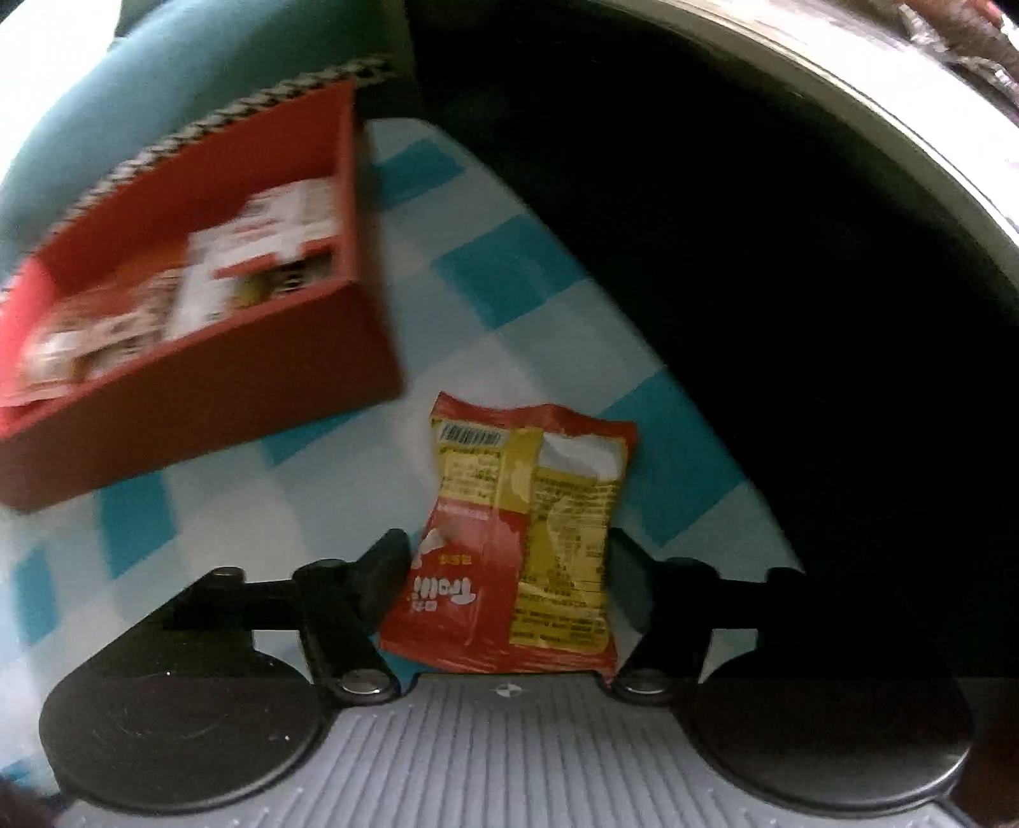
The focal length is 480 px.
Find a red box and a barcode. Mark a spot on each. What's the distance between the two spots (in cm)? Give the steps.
Red box: at (306, 355), depth: about 14.3 cm
Barcode: at (469, 435), depth: about 15.6 cm
Offset across the image: about 5.9 cm
Depth offset = 15.6 - 14.3 = 1.3 cm
Total distance = sqrt(offset across the image^2 + depth offset^2) = sqrt(5.9^2 + 1.3^2) = 6.0 cm
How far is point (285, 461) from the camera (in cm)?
17.5
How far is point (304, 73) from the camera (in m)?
0.230
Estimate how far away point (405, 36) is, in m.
0.240
